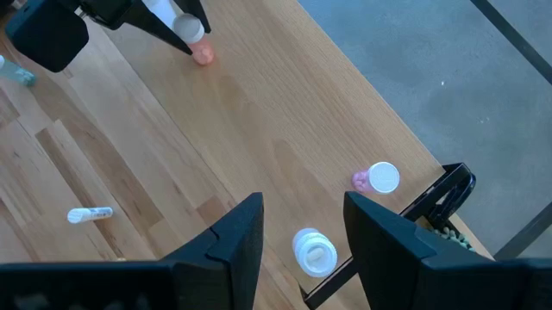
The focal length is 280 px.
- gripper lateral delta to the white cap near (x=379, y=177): right: 71 millimetres
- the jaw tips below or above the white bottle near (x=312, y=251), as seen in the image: above
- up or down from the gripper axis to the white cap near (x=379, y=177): down
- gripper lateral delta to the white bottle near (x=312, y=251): right: 13 millimetres
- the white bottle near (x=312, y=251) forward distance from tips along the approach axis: 89 millimetres
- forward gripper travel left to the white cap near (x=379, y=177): 119 millimetres
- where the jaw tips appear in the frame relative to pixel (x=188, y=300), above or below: above
